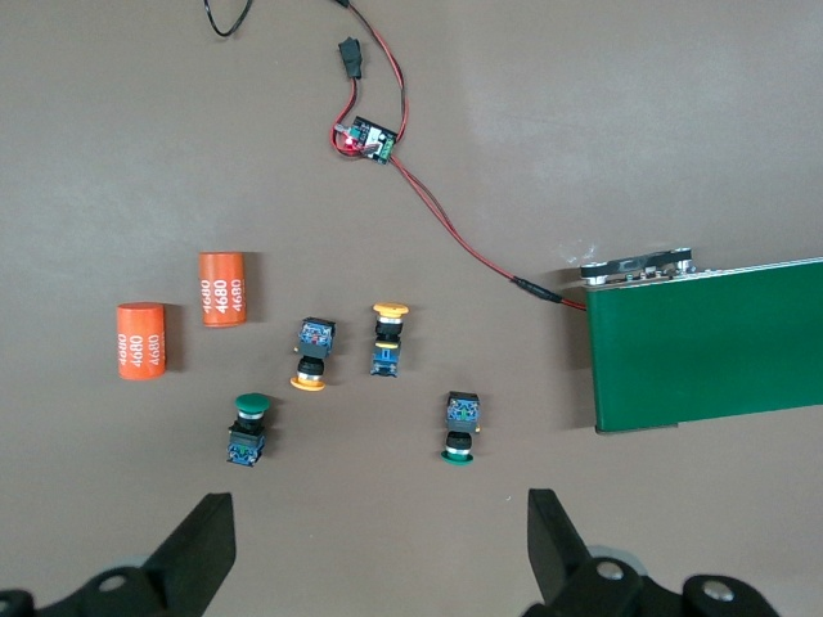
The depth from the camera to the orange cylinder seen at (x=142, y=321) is 541 mm.
